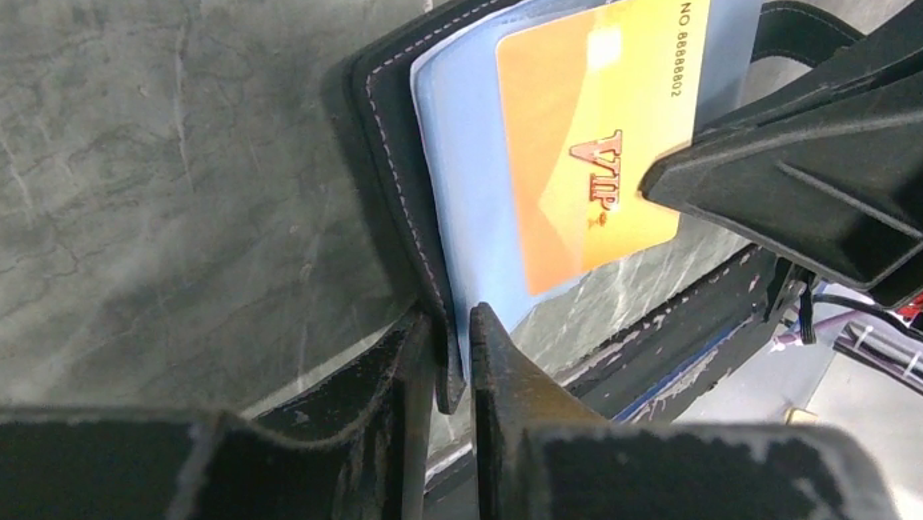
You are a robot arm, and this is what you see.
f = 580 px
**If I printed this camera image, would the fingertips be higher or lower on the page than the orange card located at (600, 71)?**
In the camera image, the fingertips appear lower than the orange card located at (600, 71).

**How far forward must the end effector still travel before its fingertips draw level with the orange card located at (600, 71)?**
4.0 centimetres in the pointing direction.

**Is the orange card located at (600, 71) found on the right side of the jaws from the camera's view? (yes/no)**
Yes

